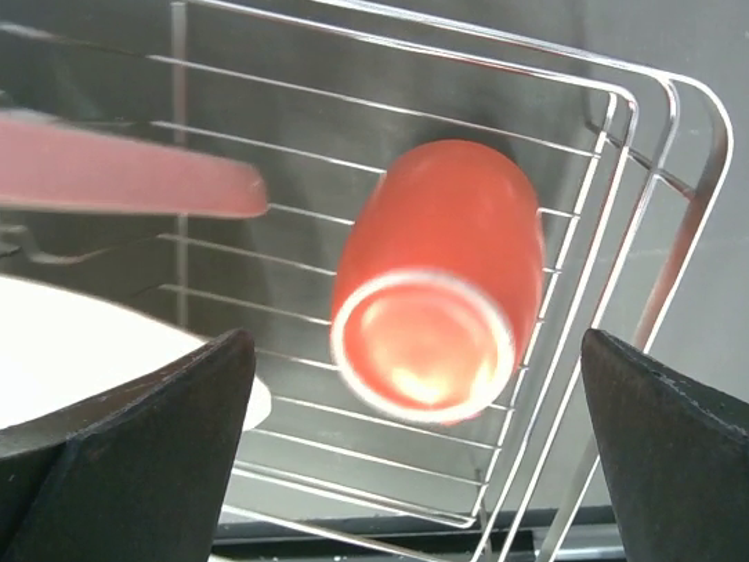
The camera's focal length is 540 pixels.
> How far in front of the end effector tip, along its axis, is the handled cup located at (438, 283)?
0.7 in.
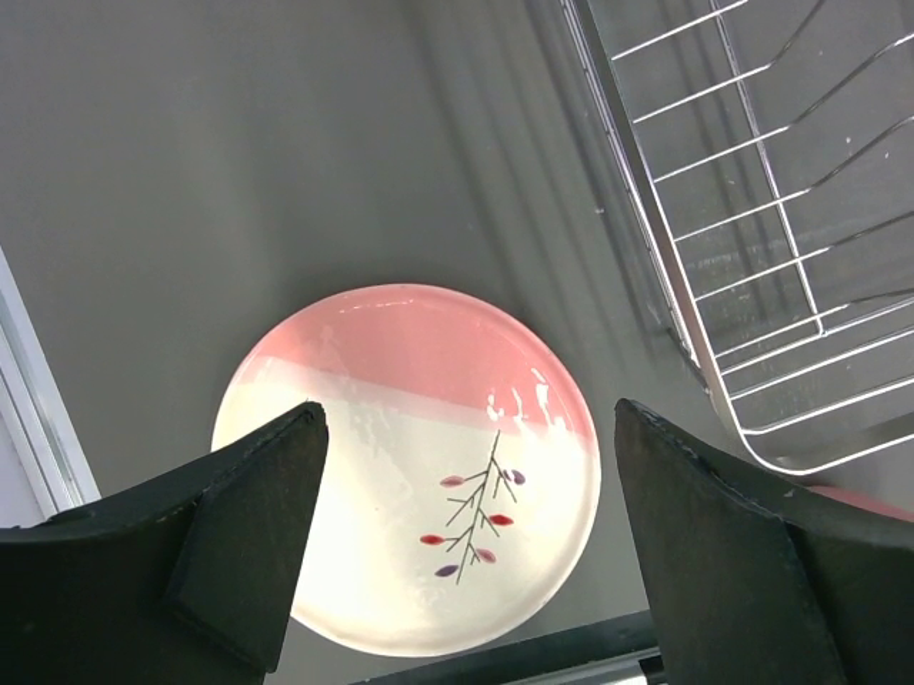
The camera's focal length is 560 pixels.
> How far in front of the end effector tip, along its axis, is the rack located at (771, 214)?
6.1 in.
